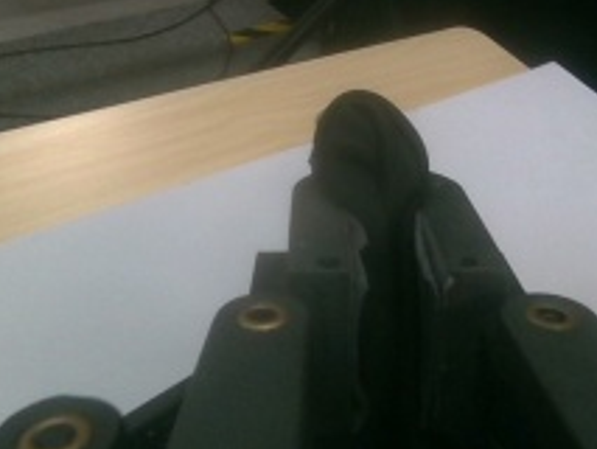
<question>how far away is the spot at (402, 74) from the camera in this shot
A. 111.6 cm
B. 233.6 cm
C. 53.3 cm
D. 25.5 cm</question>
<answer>C.</answer>
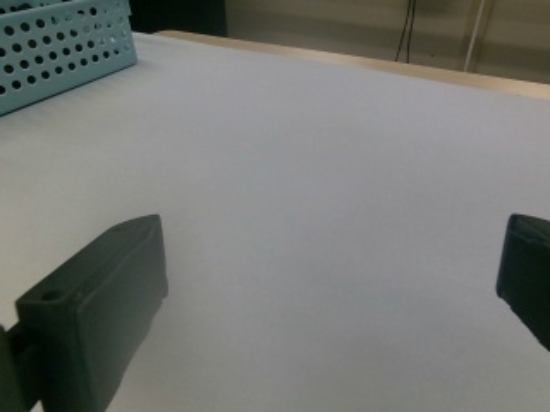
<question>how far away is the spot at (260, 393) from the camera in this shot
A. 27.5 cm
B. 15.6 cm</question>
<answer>B.</answer>
